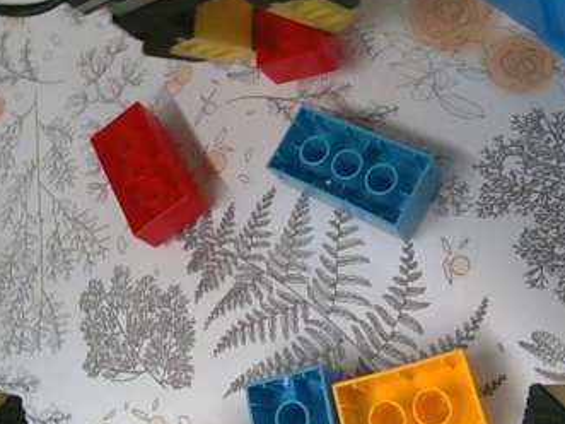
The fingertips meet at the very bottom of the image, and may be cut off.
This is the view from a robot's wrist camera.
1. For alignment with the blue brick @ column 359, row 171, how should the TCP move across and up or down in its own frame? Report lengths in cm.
Right by 3.6 cm, then down by 4.2 cm.
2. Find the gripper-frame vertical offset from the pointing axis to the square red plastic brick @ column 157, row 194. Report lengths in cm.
Down by 6.9 cm.
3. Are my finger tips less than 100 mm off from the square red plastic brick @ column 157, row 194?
No.
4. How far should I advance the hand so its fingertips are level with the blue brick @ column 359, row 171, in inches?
6.7 in.
